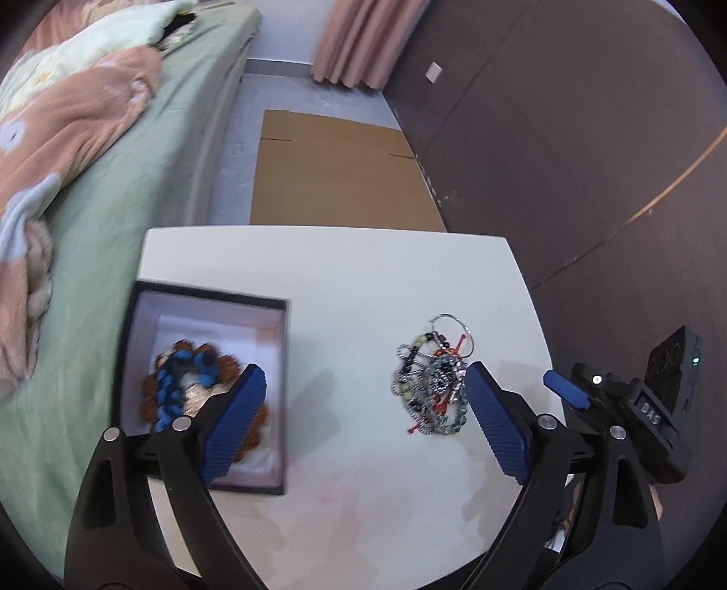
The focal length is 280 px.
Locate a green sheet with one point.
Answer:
[136,149]

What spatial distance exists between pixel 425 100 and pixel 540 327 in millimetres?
1191

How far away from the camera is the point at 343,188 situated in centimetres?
93.5

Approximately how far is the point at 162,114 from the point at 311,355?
1.362 ft

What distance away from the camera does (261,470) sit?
16.0 centimetres

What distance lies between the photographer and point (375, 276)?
267 millimetres

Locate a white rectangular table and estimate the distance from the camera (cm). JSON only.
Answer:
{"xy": [345, 272], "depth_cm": 25.8}

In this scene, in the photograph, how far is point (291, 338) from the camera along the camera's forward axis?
0.215 m

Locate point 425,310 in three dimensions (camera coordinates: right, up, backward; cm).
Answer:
(6.1, -1.9, -27.1)

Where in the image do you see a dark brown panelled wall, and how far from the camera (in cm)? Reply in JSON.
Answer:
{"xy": [568, 135], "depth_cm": 50.3}

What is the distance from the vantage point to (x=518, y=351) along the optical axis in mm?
290

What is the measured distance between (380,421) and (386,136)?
1.288m

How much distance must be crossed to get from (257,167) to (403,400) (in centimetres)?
90.9

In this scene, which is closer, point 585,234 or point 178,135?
point 178,135

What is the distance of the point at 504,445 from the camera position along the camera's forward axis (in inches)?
2.88

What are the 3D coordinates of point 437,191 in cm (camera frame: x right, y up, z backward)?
(30.0, 40.6, -105.7)

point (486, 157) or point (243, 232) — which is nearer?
point (243, 232)

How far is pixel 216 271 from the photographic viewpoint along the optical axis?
21.3cm

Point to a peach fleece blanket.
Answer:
[68,117]

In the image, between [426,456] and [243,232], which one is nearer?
[426,456]

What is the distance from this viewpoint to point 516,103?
633mm
